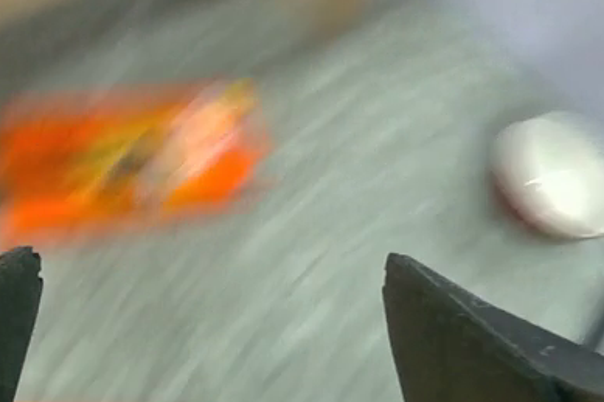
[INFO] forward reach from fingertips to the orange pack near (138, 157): 8.9 inches.
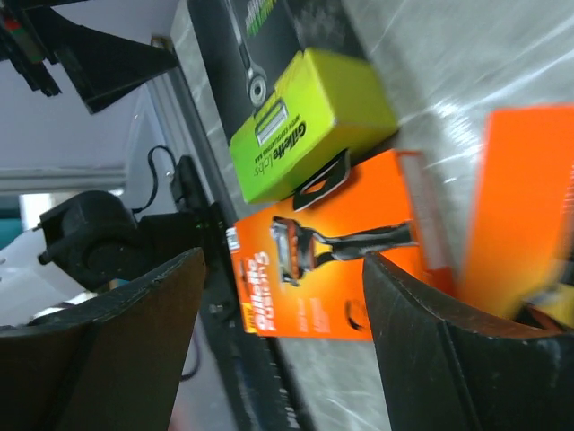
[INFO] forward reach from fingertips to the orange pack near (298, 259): 2.1 inches.
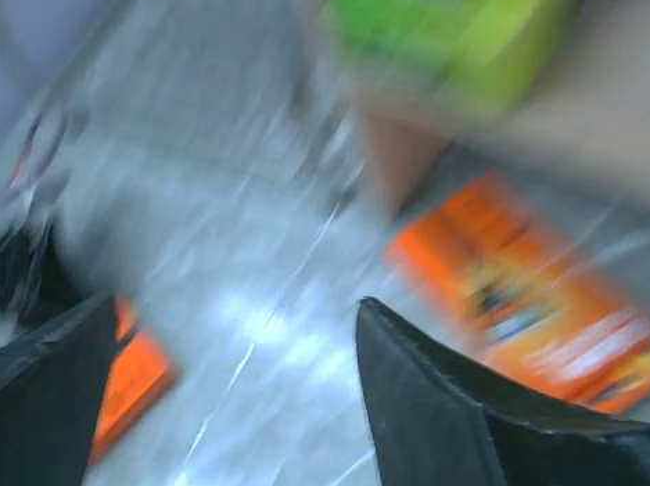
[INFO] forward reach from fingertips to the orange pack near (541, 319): 5.1 inches.
